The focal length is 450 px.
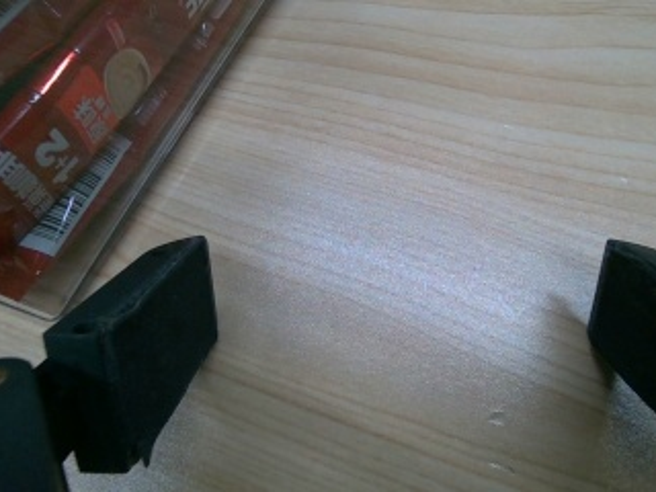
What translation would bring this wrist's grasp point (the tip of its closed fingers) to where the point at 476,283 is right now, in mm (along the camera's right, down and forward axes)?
(20, 1, 1)

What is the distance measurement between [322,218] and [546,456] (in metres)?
0.078

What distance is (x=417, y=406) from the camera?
0.100m

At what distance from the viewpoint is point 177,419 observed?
103 millimetres

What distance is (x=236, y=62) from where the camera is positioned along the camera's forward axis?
15.0cm

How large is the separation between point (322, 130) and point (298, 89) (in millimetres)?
19

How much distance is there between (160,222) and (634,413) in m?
0.127

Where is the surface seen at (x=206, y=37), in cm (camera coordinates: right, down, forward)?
(-3.6, -6.2, 13.5)

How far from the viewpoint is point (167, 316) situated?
7.7 cm

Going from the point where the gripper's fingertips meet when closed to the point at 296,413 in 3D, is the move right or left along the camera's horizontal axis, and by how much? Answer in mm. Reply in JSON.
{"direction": "left", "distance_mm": 25}

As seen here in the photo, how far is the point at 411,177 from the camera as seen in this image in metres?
0.127

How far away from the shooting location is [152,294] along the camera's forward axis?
0.073 m

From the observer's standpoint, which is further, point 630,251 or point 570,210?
point 570,210

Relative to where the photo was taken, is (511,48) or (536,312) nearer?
(536,312)

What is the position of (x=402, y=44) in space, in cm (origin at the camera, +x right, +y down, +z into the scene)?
(2.6, -6.9, 15.0)

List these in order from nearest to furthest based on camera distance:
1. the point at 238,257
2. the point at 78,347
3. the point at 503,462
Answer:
the point at 78,347
the point at 503,462
the point at 238,257

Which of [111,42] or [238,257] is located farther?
[238,257]

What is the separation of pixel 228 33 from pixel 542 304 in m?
0.124

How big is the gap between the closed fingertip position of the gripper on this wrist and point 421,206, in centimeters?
2.4

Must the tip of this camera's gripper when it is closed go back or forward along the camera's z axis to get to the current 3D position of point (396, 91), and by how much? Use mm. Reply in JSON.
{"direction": "forward", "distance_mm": 30}

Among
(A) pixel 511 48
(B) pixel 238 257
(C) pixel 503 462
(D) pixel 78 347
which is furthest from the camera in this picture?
(A) pixel 511 48

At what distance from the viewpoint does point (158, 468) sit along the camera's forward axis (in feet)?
0.323

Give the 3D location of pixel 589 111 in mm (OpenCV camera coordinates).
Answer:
(83, -43, 134)

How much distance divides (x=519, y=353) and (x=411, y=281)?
31 millimetres

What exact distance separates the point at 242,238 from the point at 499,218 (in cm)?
7.0

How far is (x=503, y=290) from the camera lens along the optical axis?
0.111 m

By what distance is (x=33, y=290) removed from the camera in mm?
102
